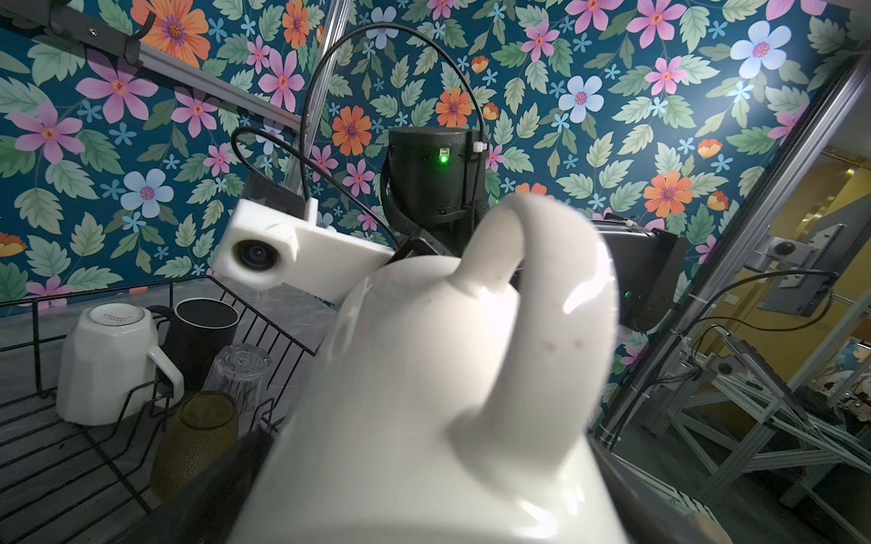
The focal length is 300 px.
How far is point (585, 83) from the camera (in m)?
0.660
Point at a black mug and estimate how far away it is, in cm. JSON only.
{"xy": [204, 320], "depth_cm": 41.6}
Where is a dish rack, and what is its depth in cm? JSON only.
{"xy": [74, 471], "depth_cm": 31.1}
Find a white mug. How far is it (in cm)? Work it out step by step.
Position in the image: (113, 352)
Endpoints: (92, 308), (126, 416)
Span in the image = √((126 - 92)² + (416 - 308)²) = 113 px
Real span ≈ 11.7 cm
Depth = focal length × real span / span in the image = 300 × 11.7 / 113 = 31.1 cm
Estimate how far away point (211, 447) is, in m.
0.287
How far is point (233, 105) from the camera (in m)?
0.647
